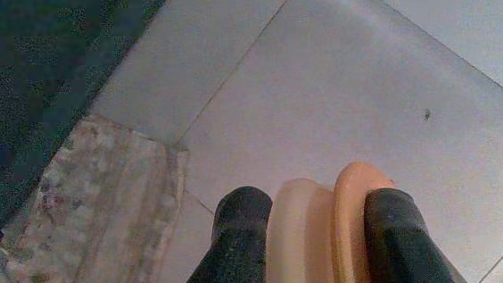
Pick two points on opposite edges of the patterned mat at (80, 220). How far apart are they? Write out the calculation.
Physical span ~ 28.4 cm
Opposite edges: (29, 201), (163, 252)
Span in pixels = sqrt((163 - 29)**2 + (252 - 201)**2) = 143 px
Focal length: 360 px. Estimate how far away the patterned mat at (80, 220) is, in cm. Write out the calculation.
Depth = focal length * physical span / span in pixels = 360 * 28.4 / 143 = 71.5 cm
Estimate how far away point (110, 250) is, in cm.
70.3
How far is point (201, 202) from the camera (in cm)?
70.7
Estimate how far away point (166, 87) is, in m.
0.71
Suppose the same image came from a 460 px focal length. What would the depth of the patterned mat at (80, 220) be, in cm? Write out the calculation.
Depth = focal length * physical span / span in pixels = 460 * 28.4 / 143 = 91.4 cm
